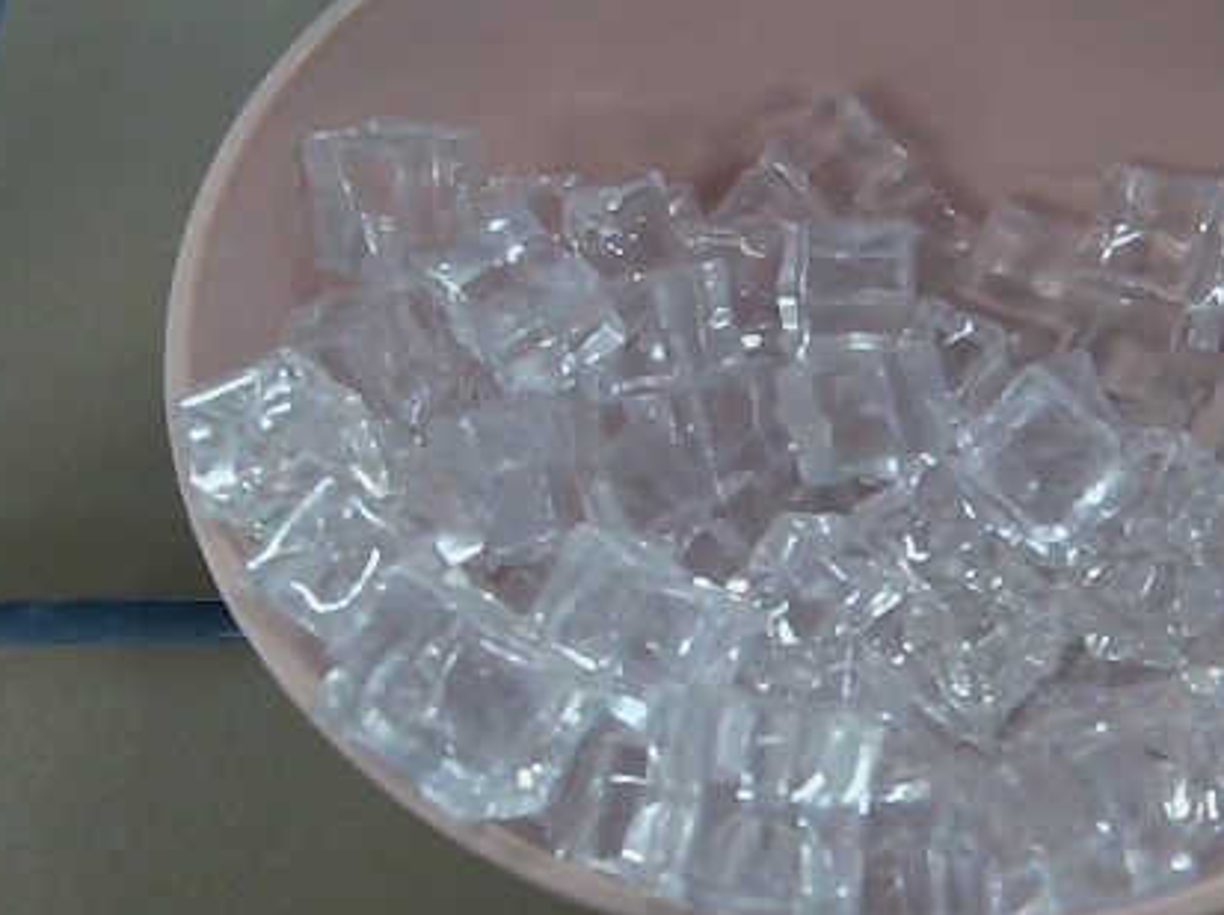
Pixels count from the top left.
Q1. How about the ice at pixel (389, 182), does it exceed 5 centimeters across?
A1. Nope

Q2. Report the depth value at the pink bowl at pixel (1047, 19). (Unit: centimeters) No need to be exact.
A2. Around 26 centimeters.

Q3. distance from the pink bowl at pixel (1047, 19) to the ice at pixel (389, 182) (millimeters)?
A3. Approximately 126 millimeters.

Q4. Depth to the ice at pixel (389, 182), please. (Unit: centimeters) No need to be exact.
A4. The depth is 23 centimeters.

